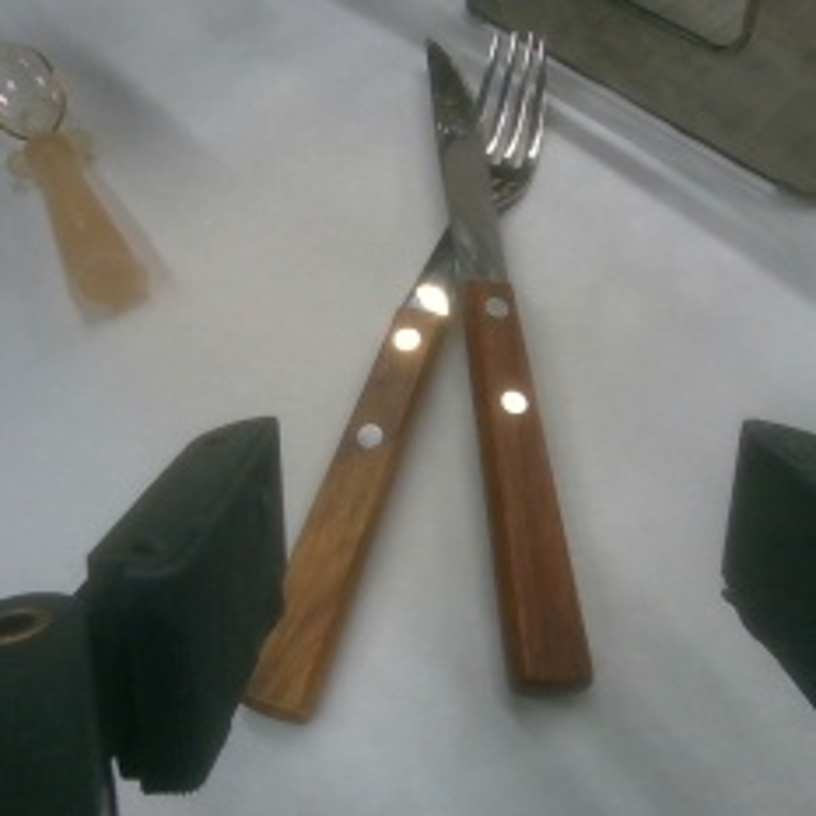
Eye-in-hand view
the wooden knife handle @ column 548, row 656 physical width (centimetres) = 1.3
